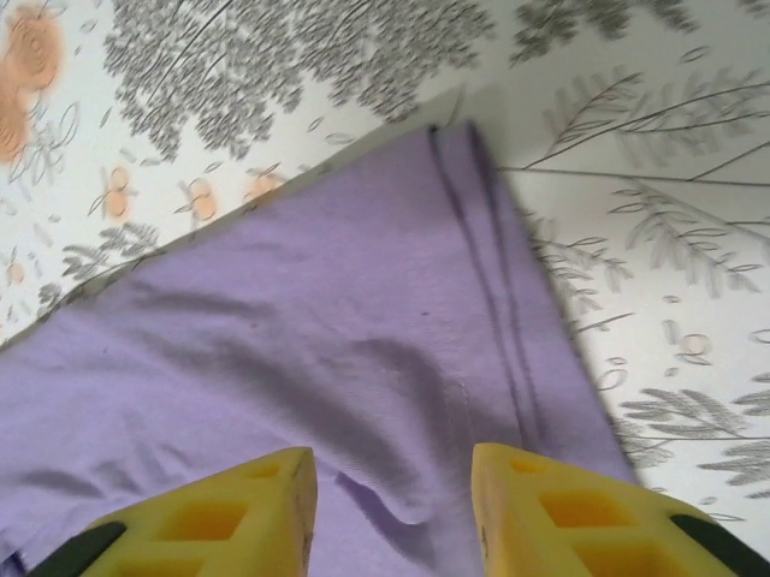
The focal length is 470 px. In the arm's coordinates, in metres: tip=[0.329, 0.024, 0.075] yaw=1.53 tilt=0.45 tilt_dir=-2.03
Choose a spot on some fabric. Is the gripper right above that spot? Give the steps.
Fabric: at (369, 321)
Where the gripper would land: (471, 352)
Offset right in the picture ≈ -0.035 m
Offset up in the picture ≈ 0.007 m
Picture right, in the arm's axes = (cos(yaw), sin(yaw)) = (cos(1.53), sin(1.53)) = (0.041, 0.999)
Picture up, in the arm's axes = (-sin(yaw), cos(yaw)) = (-0.999, 0.041)
Move = offset right · picture right + offset up · picture up = -0.035 · (0.041, 0.999) + 0.007 · (-0.999, 0.041) = (-0.008, -0.035) m
New position = tip + move = (0.329, 0.024) + (-0.008, -0.035) = (0.321, -0.011) m
Distance to move = √((-0.008)² + (-0.035)²) = 0.036 m
Lined up (within 0.02 m)? 0.036 ≥ 0.02, so no
